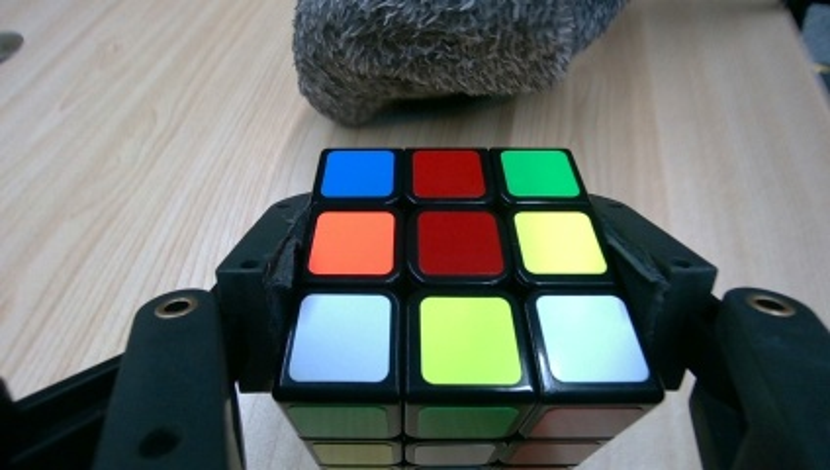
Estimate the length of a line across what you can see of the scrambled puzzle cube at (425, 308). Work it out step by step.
Physical size ≈ 5.9 cm
Endpoints: (292, 308), (627, 308)
Size in the image = 627 - 292 = 335 px
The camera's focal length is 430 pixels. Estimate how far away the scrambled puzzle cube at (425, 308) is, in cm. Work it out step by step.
Distance from the camera = focal length * physical size / size in the image = 430 * 5.9 / 335 = 7.6 cm
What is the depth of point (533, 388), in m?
0.066
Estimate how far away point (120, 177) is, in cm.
21.8
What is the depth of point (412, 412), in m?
0.068
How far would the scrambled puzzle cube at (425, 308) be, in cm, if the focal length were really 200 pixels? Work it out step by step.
Distance from the camera = focal length * physical size / size in the image = 200 * 5.9 / 335 = 3.5 cm
